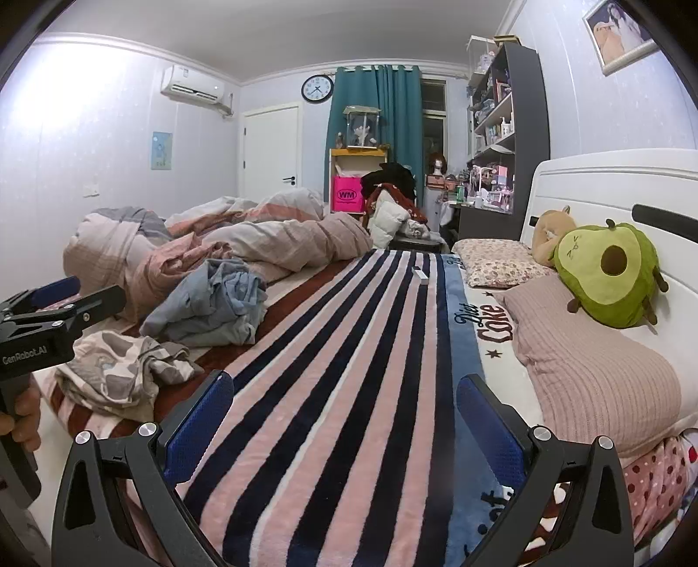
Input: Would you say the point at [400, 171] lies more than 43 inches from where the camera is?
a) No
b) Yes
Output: b) Yes
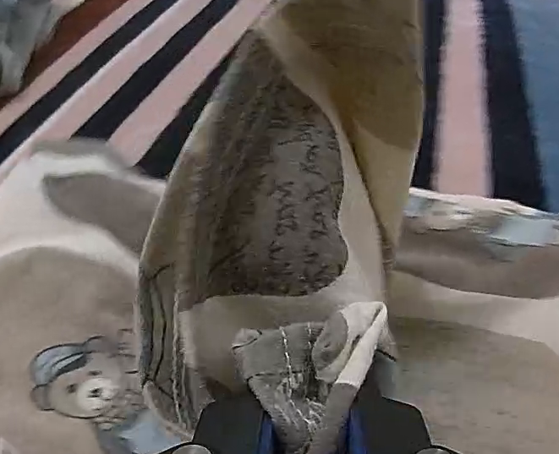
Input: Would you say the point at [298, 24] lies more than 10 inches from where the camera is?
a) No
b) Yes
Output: a) No
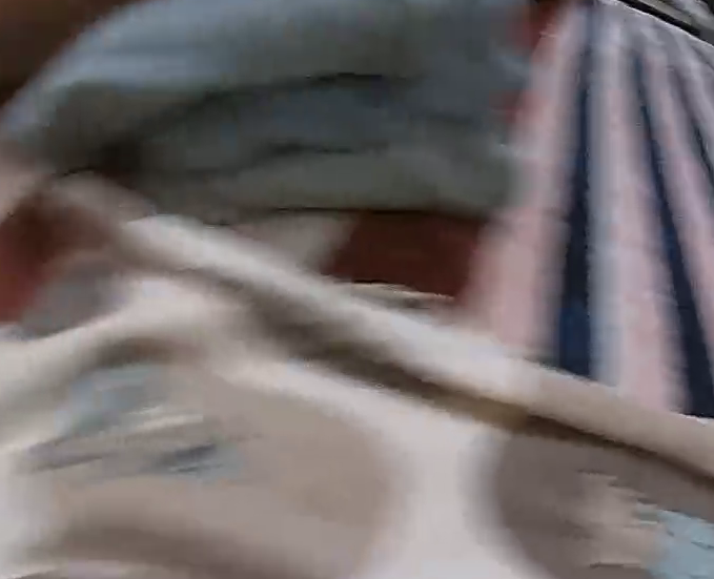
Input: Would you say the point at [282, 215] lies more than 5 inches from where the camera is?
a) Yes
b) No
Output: a) Yes
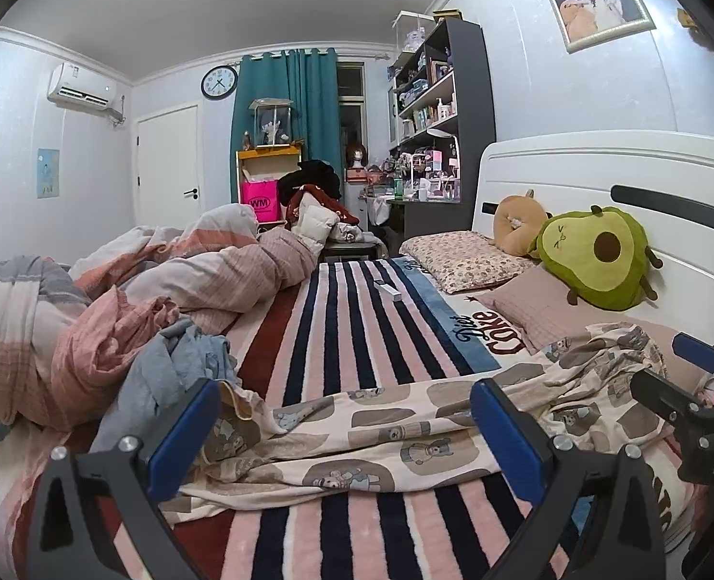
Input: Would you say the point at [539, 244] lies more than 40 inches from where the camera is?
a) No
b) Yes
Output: a) No
